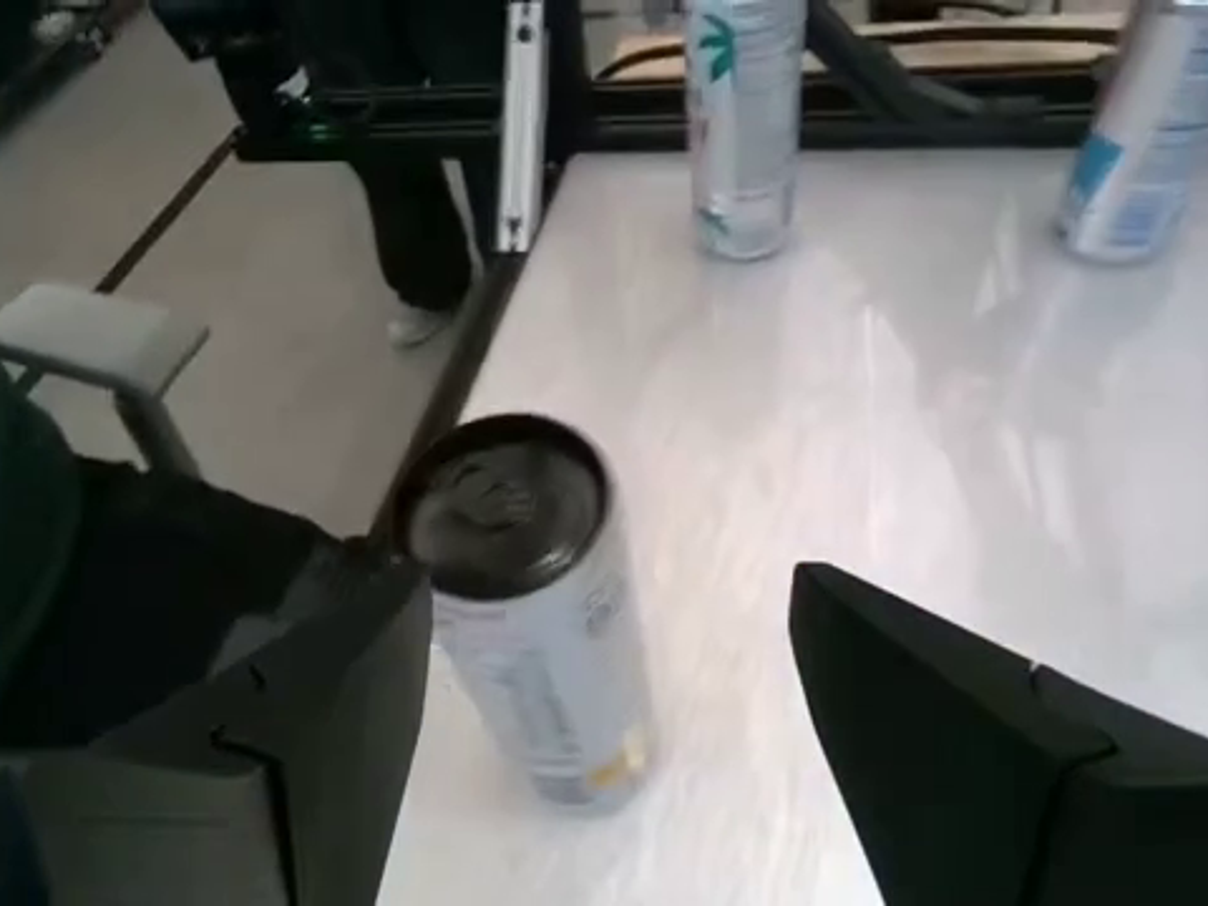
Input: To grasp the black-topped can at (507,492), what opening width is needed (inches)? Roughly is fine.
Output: Around 2 inches.
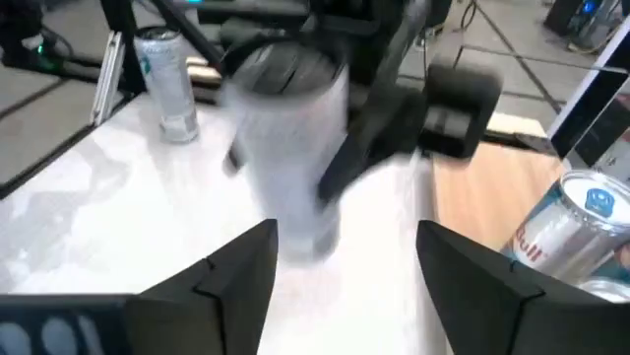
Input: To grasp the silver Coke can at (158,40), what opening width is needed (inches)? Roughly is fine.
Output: Around 2 inches.
